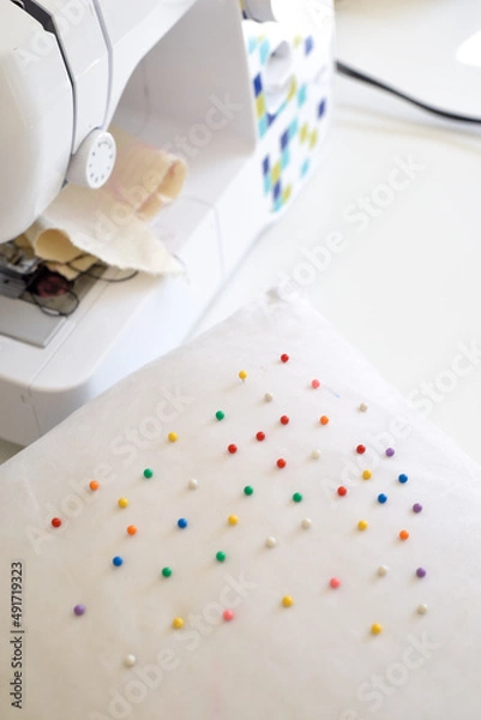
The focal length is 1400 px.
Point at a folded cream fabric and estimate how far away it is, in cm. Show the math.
Location: (113, 215)
Endpoints: (49, 262), (184, 162)
Apparent span = √((184 - 49)² + (262 - 162)²) = 168 px
Real span ≈ 10.0 cm
Distance from the camera = focal length × real span / apparent span = 1400 × 10.0 / 168 = 83.3 cm
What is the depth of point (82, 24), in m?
0.706
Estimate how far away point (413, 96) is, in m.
1.028
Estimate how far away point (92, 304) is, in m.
0.821
